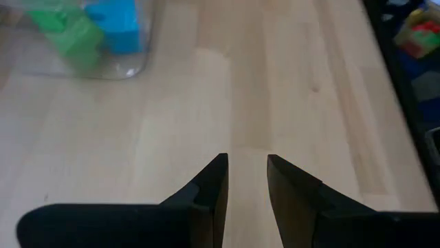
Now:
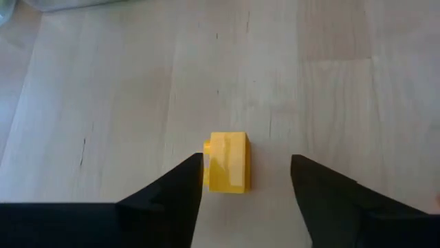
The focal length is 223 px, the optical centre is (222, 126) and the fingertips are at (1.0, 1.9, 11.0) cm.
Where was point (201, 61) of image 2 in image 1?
[161, 140]
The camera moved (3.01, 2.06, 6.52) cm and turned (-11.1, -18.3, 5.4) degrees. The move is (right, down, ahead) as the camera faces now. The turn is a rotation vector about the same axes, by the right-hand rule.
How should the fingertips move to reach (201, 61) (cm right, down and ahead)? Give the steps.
Same point in image 1: (161, 140)
Lens distortion: small
Without the rotation = (161, 140) rotated by (11.1, 18.3, -5.4) degrees = (233, 99)
Parallax in y = 99 - 61 = 38 px
Pixels from centre = 99 - 126 = -27 px
Depth = (focal length * move down - pixels from centre * move ahead) / parallax = (223 * 2.06 - (-27) * 6.52) / 38 = (459.38 - (-176.04)) / 38 = 635.42 / 38 = 16.7 cm
Right of the camera = (x - centre x) * depth / focal length = (201 - 222) * 16.7 / 223 = -1.6 cm
Down from the camera = (y - centre y) * depth / focal length = (61 - 126) * 16.7 / 223 = -4.9 cm
From the fingertips = (right, down, depth) - fingertips = (-1.6, -4.9, 16.7) - (1.0, 1.9, 11.0) = (-2.6, -6.8, 5.7) cm
Between the fingers? no
